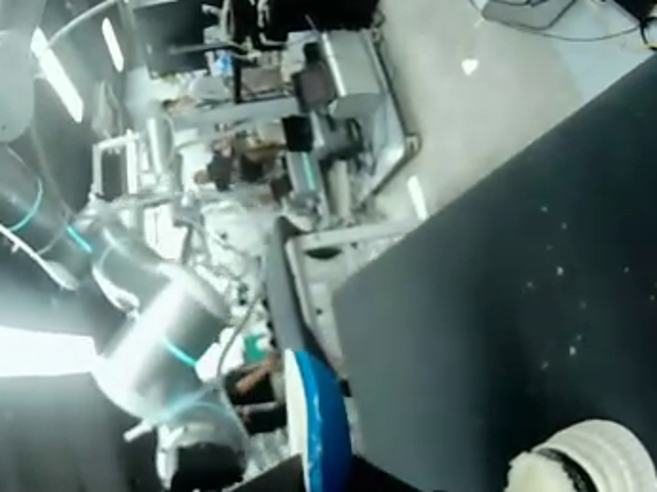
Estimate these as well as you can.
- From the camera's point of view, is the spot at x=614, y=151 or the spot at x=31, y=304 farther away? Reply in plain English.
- The spot at x=31, y=304 is deeper.
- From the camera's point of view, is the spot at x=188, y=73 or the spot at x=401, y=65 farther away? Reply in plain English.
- The spot at x=188, y=73 is deeper.
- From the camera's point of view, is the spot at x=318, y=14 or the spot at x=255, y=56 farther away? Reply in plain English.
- The spot at x=255, y=56 is deeper.
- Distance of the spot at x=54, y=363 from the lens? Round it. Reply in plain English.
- Approximately 2.4 m.
